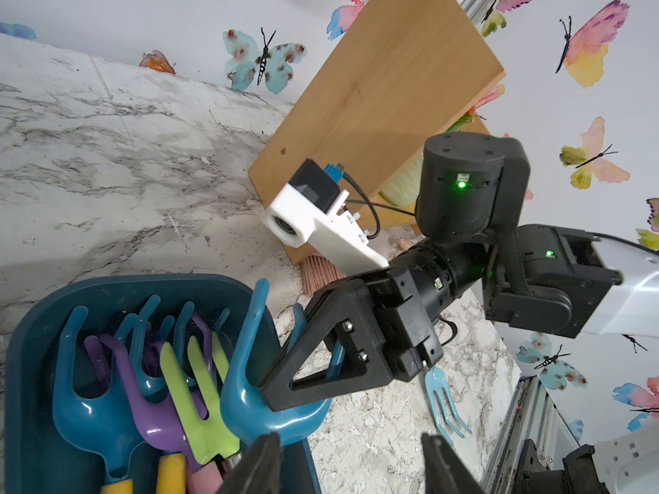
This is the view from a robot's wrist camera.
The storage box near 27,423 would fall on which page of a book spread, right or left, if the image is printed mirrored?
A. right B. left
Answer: A
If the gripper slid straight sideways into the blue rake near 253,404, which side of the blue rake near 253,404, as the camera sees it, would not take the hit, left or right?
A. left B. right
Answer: A
